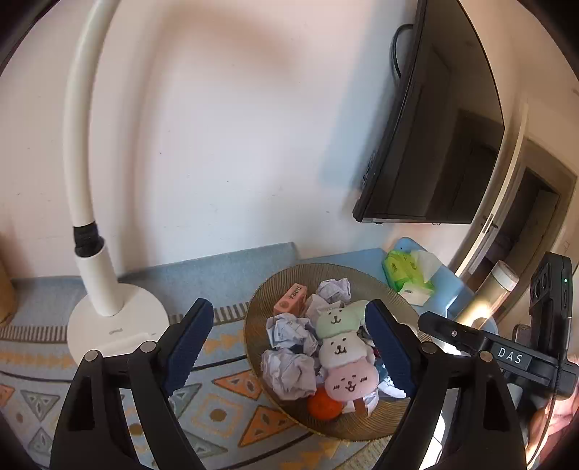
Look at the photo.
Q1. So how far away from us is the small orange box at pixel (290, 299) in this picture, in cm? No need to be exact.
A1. 28 cm

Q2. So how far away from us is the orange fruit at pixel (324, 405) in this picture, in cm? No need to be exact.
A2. 18 cm

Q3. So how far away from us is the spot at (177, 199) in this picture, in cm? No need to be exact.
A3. 27 cm

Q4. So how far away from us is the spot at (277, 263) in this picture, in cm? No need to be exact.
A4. 40 cm

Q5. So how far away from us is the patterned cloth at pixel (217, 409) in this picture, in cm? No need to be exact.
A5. 19 cm

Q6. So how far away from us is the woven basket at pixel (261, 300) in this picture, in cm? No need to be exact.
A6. 26 cm

